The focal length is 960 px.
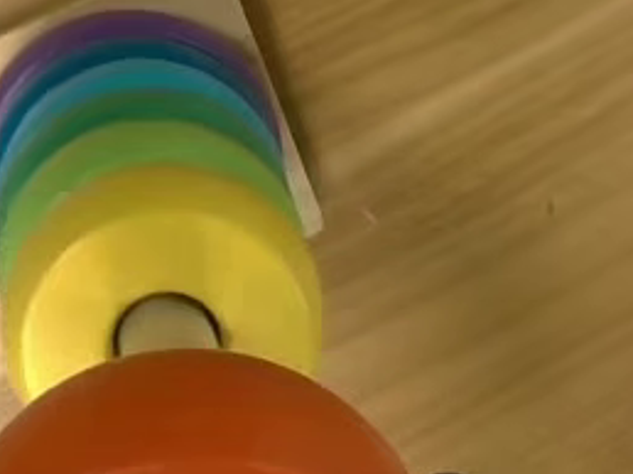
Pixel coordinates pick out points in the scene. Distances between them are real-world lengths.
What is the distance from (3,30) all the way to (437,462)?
0.637 ft

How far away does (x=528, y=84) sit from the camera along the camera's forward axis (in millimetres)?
291

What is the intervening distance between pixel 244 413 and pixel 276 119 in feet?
0.547

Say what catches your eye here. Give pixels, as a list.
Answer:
- glossy orange ring [177,440]
- pale round peg [165,325]

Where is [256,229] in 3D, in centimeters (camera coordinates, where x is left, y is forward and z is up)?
(0.9, 14.4, 0.1)

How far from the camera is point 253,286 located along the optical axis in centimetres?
14.4

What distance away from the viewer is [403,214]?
0.295 m

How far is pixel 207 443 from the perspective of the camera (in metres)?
0.077

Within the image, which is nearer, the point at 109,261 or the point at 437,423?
the point at 109,261

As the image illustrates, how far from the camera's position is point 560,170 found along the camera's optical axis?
302 mm

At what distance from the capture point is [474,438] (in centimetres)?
32.6

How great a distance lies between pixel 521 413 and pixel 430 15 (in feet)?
0.439

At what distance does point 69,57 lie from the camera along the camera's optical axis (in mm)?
209

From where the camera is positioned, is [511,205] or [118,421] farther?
[511,205]

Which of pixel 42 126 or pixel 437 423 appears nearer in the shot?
pixel 42 126

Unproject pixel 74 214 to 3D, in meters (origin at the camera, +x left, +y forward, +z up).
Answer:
(0.037, 0.142, 0.003)

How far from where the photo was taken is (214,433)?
78 millimetres

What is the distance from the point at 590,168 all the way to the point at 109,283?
0.201 m
